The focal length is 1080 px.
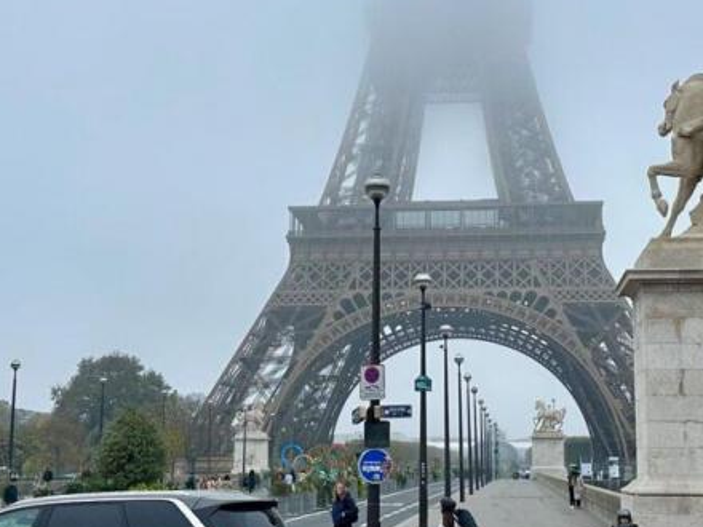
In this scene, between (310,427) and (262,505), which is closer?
(262,505)

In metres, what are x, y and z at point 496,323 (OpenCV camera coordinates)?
(10.46, 4.34, 77.53)

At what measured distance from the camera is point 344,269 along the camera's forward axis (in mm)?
69429

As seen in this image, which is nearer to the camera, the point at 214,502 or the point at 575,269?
the point at 214,502

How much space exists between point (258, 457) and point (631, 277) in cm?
5020

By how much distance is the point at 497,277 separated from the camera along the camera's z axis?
69142 millimetres

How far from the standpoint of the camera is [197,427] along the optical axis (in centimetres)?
7145

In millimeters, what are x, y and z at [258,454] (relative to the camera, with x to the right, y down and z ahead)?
(-5423, 11153, 63755)

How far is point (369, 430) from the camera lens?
18.6 metres

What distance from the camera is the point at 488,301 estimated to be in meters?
67.6

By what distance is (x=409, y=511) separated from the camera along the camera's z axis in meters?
43.0

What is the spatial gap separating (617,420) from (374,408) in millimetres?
46618

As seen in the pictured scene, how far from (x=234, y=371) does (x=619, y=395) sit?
2314cm

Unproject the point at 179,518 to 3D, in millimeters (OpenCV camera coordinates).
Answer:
(-1660, 2475, 10667)

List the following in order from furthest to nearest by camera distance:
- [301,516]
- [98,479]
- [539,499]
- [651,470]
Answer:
1. [539,499]
2. [301,516]
3. [98,479]
4. [651,470]

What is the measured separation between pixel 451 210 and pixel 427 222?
1971 mm

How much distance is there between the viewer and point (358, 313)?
6659 centimetres

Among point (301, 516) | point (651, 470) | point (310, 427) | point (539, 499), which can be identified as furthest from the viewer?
point (310, 427)

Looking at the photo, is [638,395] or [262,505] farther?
[638,395]

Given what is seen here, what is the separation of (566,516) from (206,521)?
2629cm

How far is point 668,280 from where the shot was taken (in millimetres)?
15563

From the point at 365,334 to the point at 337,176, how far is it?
12303 millimetres

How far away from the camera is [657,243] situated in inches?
630
